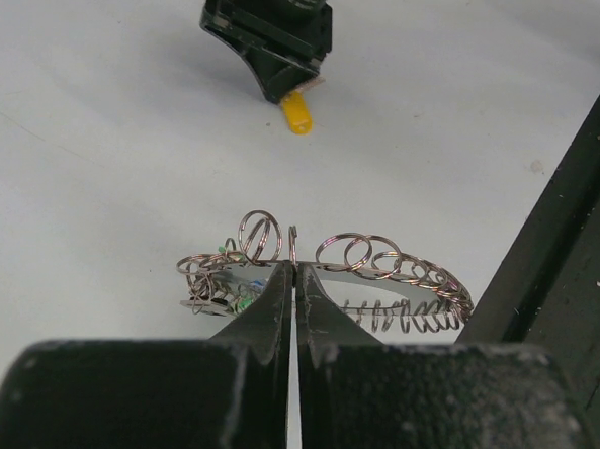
The range from the camera to pixel column 359, row 140 is three hundred eighty-eight millimetres.
Pixel column 283, row 177 lies at roughly three hundred seventy-seven millimetres from the camera.
Between pixel column 586, row 20 and pixel column 283, row 177, the distance is three hundred seventy-eight millimetres.
The camera is separated from pixel column 522, row 113 by three hundred ninety-four millimetres.
Measured from the camera, pixel column 7, row 59 is four hundred thirty-three millimetres away.
Pixel column 161, row 116 sits four hundred four millimetres from the camera.
